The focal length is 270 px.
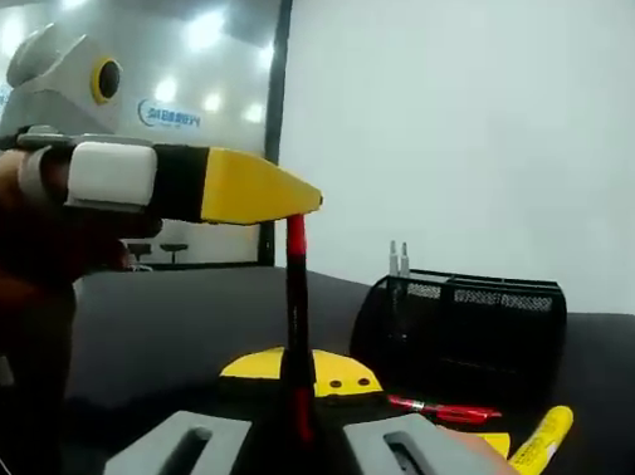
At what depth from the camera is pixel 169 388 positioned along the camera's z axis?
0.615ft

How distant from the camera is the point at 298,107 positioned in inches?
37.49

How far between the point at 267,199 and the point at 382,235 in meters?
0.64

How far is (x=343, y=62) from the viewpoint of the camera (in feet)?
2.54

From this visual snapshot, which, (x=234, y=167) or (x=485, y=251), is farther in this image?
(x=485, y=251)

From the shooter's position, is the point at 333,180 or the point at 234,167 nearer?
the point at 234,167

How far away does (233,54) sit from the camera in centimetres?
87.5

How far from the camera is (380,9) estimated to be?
2.098 feet

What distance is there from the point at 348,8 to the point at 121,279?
1194 mm

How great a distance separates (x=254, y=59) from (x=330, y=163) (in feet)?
2.06

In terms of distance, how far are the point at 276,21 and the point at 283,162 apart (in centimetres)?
77.9

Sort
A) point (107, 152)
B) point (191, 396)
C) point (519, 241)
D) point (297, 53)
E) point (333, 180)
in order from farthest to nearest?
point (297, 53)
point (333, 180)
point (519, 241)
point (191, 396)
point (107, 152)

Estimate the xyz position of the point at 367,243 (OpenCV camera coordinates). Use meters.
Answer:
(0.141, 0.016, 0.739)

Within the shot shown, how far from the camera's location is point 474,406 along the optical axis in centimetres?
16.8

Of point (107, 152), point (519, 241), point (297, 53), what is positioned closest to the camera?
point (107, 152)

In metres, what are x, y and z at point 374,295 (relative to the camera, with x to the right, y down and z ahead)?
(0.065, 0.067, 0.295)

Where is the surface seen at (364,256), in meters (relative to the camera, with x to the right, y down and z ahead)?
(0.132, 0.056, 0.748)

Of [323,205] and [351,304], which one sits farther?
[323,205]

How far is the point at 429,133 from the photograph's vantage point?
0.59m

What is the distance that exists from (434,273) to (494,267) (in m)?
0.27

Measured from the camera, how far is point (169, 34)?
67.1cm

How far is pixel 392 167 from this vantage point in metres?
0.67

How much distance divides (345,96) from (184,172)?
837 millimetres
